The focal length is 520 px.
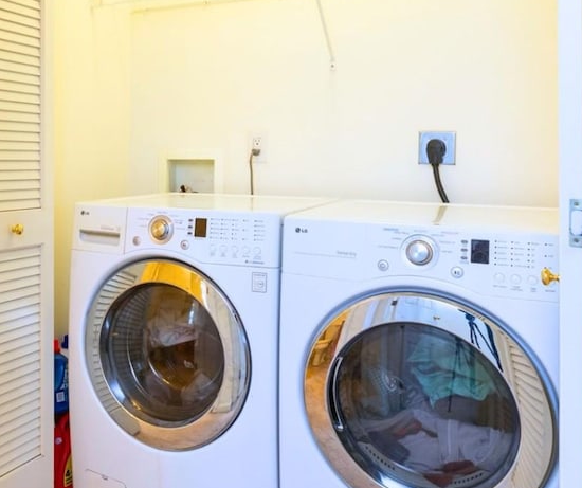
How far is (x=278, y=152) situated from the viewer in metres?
2.01

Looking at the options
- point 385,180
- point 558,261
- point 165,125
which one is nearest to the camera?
point 558,261

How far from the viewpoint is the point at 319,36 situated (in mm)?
1927

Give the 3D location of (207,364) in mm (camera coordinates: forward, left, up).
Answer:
(1449, 232, -337)

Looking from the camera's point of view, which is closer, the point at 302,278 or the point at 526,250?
the point at 526,250

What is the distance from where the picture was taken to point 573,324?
3.12ft

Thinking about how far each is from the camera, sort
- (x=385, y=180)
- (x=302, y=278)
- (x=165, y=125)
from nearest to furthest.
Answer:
1. (x=302, y=278)
2. (x=385, y=180)
3. (x=165, y=125)

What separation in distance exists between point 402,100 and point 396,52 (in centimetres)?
17

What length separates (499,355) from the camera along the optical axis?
1.07 metres

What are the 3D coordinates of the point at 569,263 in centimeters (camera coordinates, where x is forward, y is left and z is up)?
(95, -50, -3)

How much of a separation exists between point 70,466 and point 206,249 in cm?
93

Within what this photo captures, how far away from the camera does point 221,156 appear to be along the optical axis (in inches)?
83.0

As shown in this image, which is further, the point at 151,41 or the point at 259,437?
the point at 151,41

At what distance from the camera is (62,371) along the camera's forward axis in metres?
1.72

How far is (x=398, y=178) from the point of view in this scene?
1.83 meters

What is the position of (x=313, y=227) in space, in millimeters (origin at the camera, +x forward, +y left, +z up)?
(1272, -55, 41)

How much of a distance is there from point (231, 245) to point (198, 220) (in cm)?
12

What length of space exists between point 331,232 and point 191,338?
0.53 m

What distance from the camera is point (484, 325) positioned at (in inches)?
42.6

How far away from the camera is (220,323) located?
136 cm

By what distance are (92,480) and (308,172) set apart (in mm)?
1263

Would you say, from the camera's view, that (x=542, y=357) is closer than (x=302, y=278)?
Yes

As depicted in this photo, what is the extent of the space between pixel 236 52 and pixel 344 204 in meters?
0.85
